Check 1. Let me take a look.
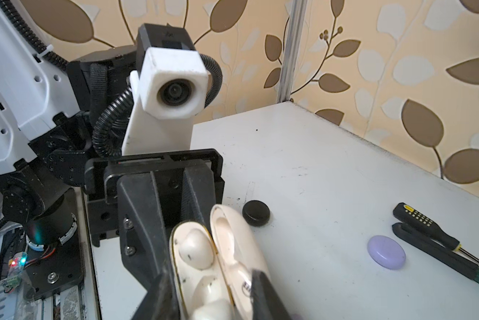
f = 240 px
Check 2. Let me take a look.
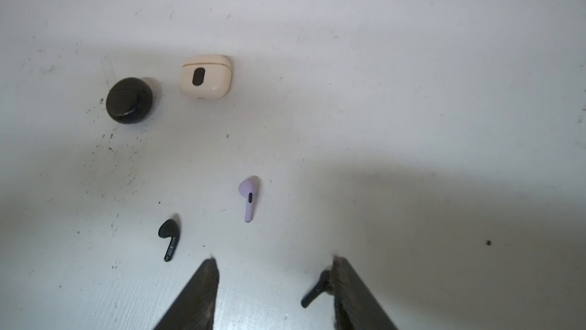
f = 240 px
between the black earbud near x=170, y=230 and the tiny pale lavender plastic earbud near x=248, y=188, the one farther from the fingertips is the black earbud.
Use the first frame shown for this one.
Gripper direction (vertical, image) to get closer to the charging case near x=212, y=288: down.
